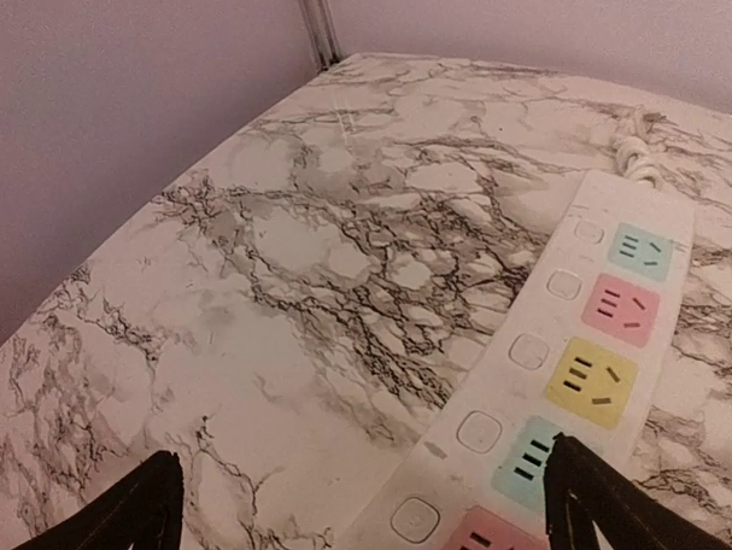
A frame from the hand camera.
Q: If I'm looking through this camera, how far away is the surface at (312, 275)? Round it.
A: 10 inches
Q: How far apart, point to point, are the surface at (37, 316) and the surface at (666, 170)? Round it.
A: 22 inches
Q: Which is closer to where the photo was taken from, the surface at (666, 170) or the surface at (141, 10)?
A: the surface at (666, 170)
